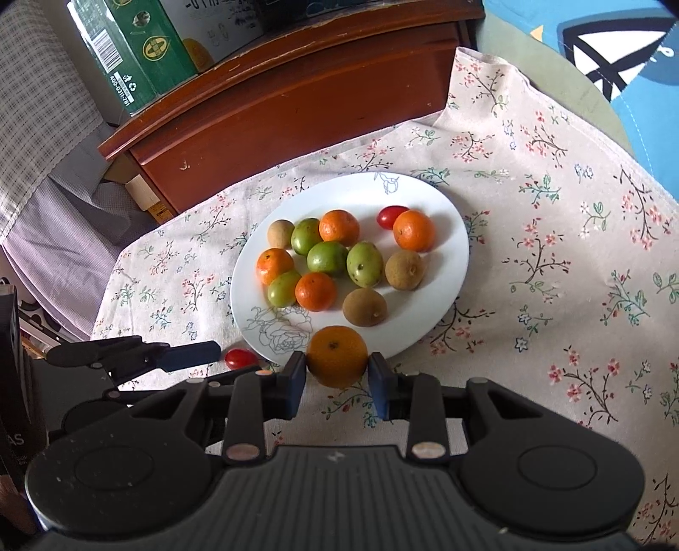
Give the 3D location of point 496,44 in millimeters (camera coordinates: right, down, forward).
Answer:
(168, -250, 223)

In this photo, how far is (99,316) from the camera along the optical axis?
1.171ft

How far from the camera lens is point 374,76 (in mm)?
294

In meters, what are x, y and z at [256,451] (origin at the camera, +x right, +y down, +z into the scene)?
(-0.016, 0.034, 0.057)

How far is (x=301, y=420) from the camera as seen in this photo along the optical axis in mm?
198

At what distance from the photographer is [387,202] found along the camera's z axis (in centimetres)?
28.1

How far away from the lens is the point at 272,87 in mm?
294

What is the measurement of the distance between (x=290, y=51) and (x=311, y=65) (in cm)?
3.2

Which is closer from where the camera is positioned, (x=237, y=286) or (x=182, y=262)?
(x=237, y=286)

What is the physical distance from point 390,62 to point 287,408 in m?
0.35

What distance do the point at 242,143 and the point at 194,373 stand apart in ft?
0.89

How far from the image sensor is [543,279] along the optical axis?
19.5 centimetres

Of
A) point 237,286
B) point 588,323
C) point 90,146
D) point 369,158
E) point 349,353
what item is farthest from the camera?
point 90,146

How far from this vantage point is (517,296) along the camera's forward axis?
0.19 meters

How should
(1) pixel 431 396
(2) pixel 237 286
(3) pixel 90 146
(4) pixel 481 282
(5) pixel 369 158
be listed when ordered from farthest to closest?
(3) pixel 90 146, (5) pixel 369 158, (2) pixel 237 286, (4) pixel 481 282, (1) pixel 431 396

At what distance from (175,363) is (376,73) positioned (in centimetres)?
34.6

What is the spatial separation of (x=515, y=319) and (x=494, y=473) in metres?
0.17

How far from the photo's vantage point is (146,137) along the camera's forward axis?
0.31m

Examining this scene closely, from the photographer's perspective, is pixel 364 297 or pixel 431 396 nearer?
pixel 431 396

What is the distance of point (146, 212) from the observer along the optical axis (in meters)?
0.56

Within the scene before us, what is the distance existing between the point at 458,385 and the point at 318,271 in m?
0.13

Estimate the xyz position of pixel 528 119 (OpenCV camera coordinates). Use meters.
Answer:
(0.171, -0.148, 0.213)

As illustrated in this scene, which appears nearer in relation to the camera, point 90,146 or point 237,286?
point 237,286
